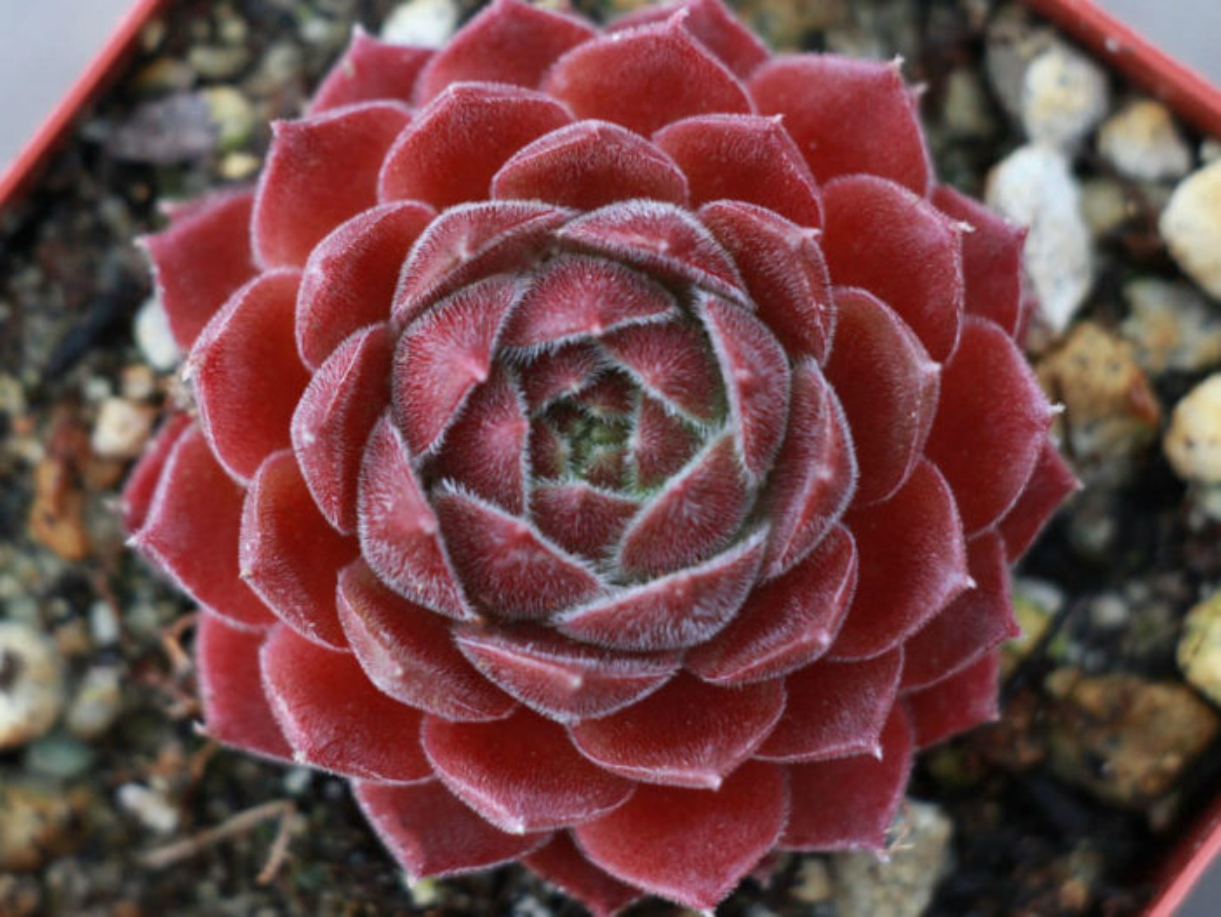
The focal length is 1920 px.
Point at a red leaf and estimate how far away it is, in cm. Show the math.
Pixel: (564, 670)
Edges: (458, 648), (660, 686)
Size in the image = √((660 - 458)² + (686 - 648)²) = 206 px
Physical size ≈ 1.1 cm
Distance = focal length × physical size / size in the image = 1920 × 1.1 / 206 = 10.3 cm
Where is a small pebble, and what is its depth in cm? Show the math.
Pixel: (1049, 228)
Edges: (1023, 147), (1072, 317)
Size in the image = √((1072 - 1023)² + (317 - 147)²) = 177 px
Physical size ≈ 1.3 cm
Distance = focal length × physical size / size in the image = 1920 × 1.3 / 177 = 14.1 cm
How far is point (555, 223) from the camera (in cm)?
10.9
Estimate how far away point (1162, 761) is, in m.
0.132
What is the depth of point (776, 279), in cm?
10.8
